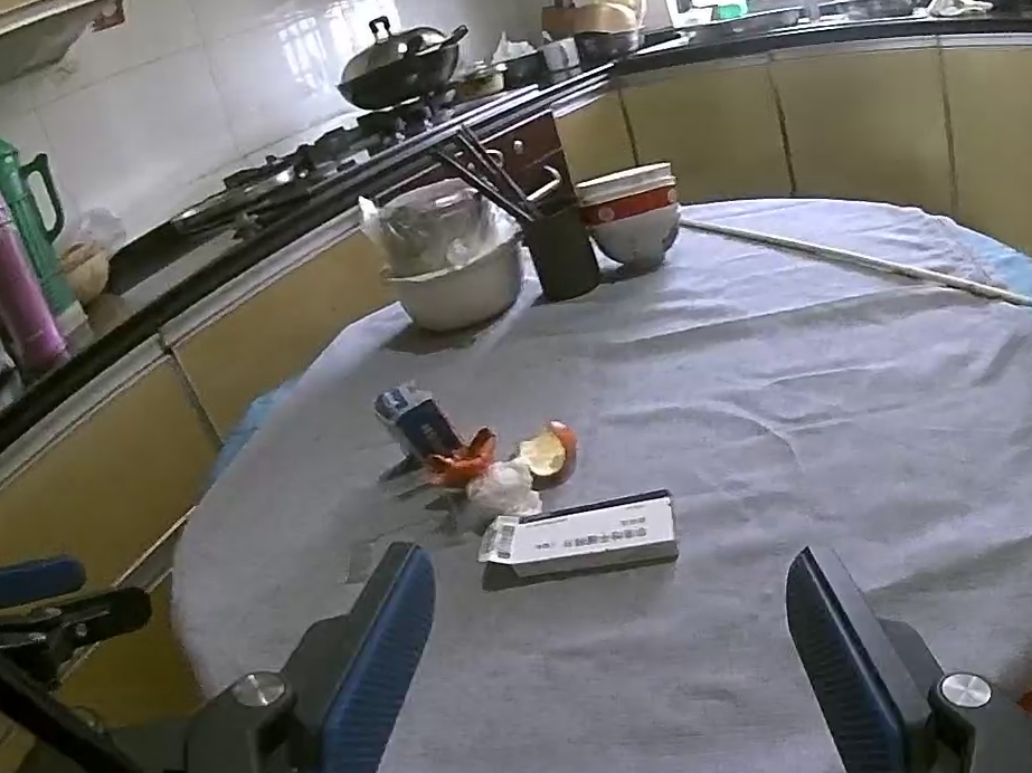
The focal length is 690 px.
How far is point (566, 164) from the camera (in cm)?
152.6
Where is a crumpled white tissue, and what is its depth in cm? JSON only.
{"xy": [510, 485], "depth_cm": 45.4}
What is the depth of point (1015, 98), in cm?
132.0
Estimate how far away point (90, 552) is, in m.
0.62
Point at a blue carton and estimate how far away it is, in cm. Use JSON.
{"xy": [415, 420], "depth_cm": 50.7}
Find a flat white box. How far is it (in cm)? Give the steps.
Pixel: (588, 532)
Edge pixels: (482, 554), (674, 524)
Span in the image = sqrt((674 - 482)^2 + (554 - 524)^2) = 194 px
Physical span: about 12.2 cm
Distance = focal length * physical span / span in the image = 690 * 12.2 / 194 = 43.4 cm
